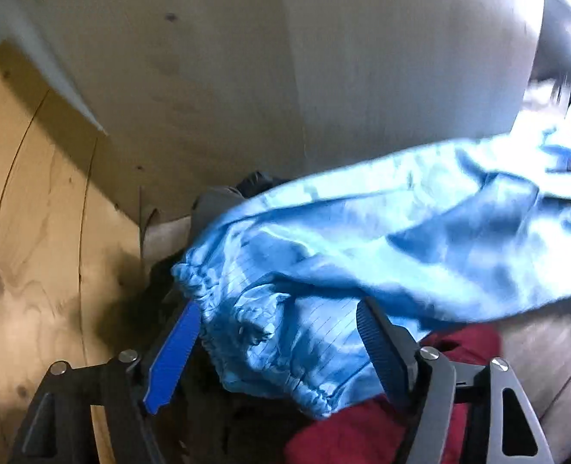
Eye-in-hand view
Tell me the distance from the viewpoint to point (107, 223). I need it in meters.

0.24 meters

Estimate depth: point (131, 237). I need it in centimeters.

28 centimeters

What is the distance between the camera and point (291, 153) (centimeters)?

28 centimeters

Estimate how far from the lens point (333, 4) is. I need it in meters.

0.16 meters

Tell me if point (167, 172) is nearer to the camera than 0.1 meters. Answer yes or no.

no

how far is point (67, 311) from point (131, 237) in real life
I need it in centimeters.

14 centimeters

